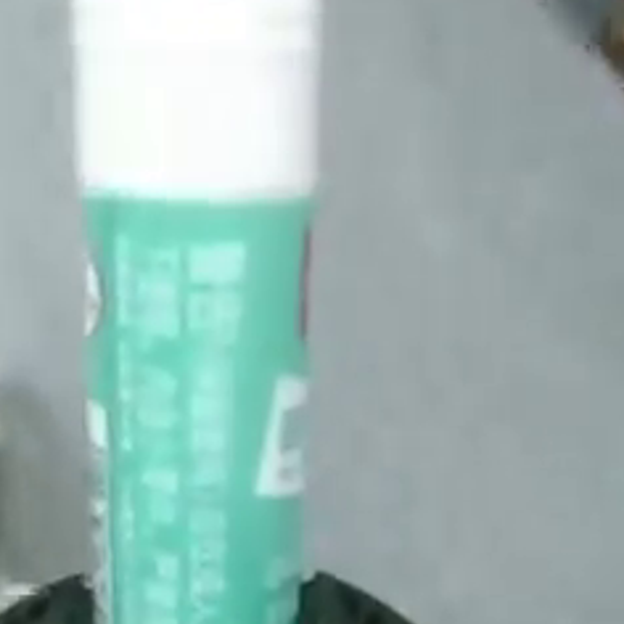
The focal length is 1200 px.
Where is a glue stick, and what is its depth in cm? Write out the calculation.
Pixel: (194, 339)
Endpoints: (93, 374), (305, 374)
Size in the image = 305 - 93 = 212 px
Physical size ≈ 2.1 cm
Distance from the camera = focal length * physical size / size in the image = 1200 * 2.1 / 212 = 11.9 cm
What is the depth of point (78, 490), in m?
0.354
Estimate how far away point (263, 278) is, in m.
0.113
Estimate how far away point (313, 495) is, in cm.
37.4
